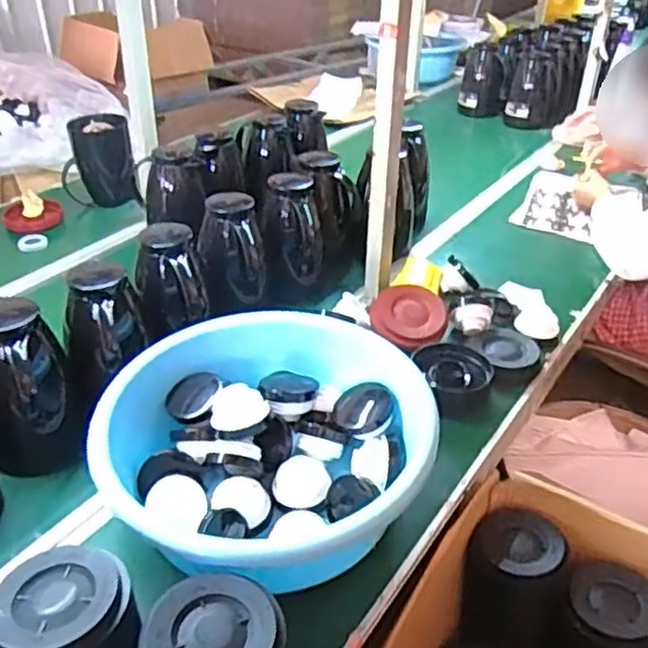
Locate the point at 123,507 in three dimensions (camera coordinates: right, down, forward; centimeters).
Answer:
(-21.9, 20.1, 76.5)

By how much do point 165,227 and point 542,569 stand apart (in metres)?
0.70

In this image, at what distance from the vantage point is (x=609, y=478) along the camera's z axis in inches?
54.76

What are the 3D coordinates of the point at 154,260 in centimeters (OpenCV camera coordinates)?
(-23.4, -8.8, 96.7)

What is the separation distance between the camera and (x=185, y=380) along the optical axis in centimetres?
87.7

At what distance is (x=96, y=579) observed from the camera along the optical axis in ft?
1.92

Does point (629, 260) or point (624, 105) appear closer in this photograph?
point (629, 260)

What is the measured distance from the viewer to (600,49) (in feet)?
5.88

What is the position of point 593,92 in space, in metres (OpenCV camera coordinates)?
(0.703, -0.603, 1.828)

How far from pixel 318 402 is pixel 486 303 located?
37.5cm

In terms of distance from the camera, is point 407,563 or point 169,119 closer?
point 407,563

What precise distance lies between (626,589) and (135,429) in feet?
2.00

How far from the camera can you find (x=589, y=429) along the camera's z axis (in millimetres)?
1446

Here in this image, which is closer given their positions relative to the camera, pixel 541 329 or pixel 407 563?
pixel 407 563

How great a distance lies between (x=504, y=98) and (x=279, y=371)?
1315 millimetres

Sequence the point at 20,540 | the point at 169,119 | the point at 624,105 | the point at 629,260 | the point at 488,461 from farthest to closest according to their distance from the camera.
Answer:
1. the point at 169,119
2. the point at 624,105
3. the point at 629,260
4. the point at 488,461
5. the point at 20,540

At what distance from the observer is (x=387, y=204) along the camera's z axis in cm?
109.7

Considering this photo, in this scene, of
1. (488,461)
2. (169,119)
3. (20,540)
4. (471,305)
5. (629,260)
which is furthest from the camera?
(169,119)

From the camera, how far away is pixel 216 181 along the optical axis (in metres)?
1.29

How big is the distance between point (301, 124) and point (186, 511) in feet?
2.94

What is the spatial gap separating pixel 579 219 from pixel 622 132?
0.54 m

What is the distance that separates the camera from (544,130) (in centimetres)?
189.3

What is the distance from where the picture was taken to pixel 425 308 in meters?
1.06
